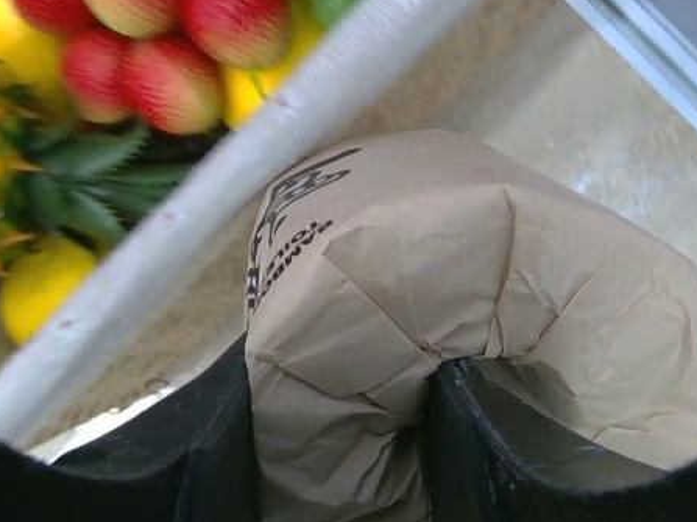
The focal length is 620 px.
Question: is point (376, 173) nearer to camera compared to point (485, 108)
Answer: Yes.

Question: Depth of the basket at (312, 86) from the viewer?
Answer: Around 17.4 cm.

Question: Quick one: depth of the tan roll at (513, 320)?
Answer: Around 11.4 cm.

